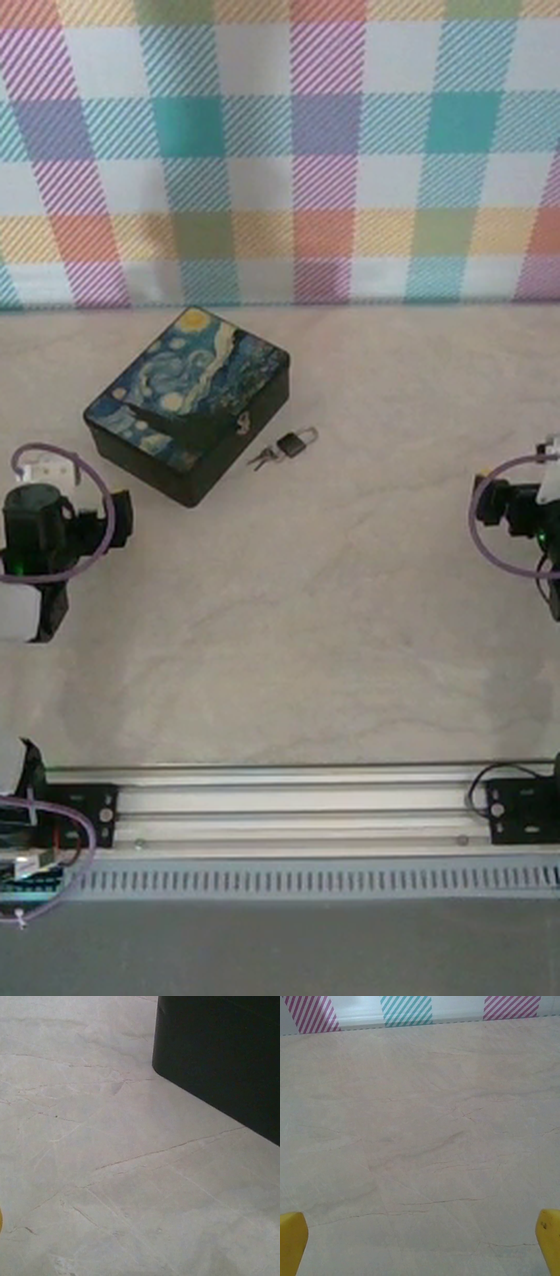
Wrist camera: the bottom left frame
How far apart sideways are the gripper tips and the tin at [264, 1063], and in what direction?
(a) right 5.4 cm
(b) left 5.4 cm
a

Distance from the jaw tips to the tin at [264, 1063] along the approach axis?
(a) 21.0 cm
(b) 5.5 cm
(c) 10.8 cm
b

